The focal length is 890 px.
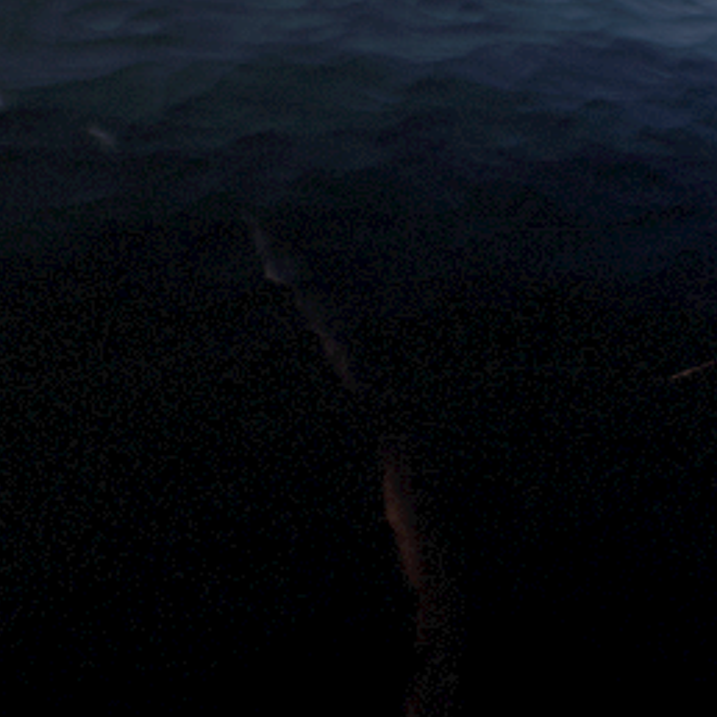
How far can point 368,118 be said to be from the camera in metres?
44.6

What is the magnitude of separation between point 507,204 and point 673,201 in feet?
30.7

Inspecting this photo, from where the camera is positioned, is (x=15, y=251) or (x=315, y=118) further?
(x=315, y=118)

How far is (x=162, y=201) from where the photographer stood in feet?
125

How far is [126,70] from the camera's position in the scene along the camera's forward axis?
147 ft

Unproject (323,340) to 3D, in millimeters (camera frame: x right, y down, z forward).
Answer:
(-1119, -745, 33397)

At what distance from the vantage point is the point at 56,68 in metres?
44.0

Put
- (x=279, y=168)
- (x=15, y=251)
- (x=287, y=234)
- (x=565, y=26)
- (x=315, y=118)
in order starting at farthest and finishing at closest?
(x=565, y=26)
(x=315, y=118)
(x=279, y=168)
(x=287, y=234)
(x=15, y=251)

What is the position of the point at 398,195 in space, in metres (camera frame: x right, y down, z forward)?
(1.85, -7.39, 40.24)

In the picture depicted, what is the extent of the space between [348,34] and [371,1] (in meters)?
5.23

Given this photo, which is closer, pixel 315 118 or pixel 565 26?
pixel 315 118

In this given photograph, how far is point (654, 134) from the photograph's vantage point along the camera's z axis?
156 feet

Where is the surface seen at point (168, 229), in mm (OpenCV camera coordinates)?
(-7228, -5204, 36785)

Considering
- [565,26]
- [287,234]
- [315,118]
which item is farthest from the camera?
[565,26]

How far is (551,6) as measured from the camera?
58338 millimetres

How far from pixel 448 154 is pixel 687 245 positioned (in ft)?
41.3

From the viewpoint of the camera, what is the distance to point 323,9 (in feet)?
173

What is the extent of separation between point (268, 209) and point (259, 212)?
403mm

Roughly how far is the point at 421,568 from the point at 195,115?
25.1 m

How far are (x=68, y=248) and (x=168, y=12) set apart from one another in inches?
801

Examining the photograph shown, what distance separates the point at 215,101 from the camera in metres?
43.8

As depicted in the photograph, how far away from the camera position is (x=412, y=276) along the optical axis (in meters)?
36.4
